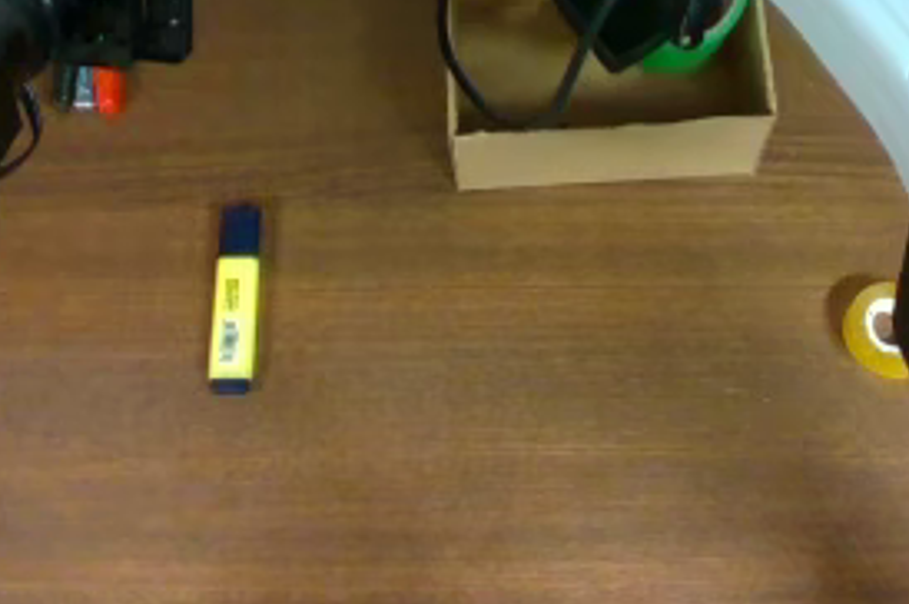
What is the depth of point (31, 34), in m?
0.655
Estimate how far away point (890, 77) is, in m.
0.559
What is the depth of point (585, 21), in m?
0.793
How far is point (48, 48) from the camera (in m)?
0.676
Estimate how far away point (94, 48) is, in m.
0.715
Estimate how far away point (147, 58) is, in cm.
73.7
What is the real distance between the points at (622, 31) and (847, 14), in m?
0.233
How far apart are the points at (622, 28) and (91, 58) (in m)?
0.268
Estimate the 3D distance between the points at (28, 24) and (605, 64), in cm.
29.3
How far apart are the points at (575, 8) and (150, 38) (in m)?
0.217
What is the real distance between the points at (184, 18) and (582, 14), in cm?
20.5
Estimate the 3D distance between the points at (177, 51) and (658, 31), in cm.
24.8
